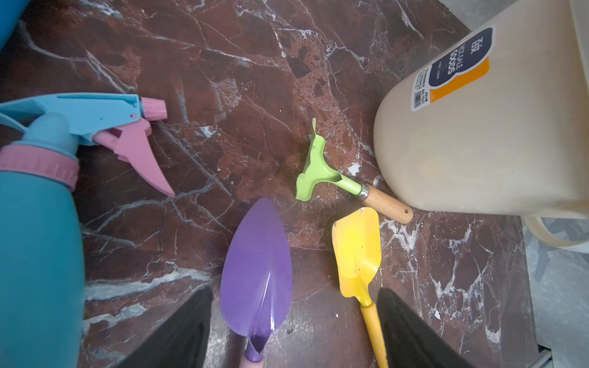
Q: Tearing strips off a print of this image starting at its bottom, which of the yellow shovel at column 356, row 248 or the green rake at column 316, row 165 is torn away first?
A: The yellow shovel.
Q: Always grabbing the rightmost remaining item in view, which of the yellow shovel at column 356, row 248 or the purple trowel at column 255, row 270 gets picked second?
A: The purple trowel.
Q: After mirroring the image top-to-bottom, which would appear higher, the yellow shovel at column 356, row 248 or the green rake at column 316, row 165?
A: The yellow shovel.
Q: Does the right side of the frame lie nearer to the cream bucket at column 478, row 149 than the left side does?
A: Yes.
Q: To bring the yellow shovel at column 356, row 248 horizontally closer to the purple trowel at column 255, row 270, is moving it leftward in the image the wrong way?
A: No.
